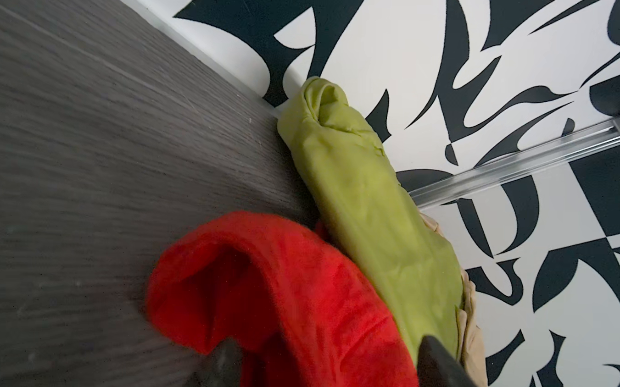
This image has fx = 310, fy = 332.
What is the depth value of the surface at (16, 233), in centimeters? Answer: 9.6 cm
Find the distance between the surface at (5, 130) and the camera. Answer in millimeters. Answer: 101 mm
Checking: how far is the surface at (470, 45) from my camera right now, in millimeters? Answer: 291 mm
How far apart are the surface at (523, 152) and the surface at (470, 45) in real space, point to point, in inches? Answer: 13.6 in
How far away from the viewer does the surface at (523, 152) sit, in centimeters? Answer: 53.8 cm
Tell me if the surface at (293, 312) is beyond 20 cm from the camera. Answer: Nope
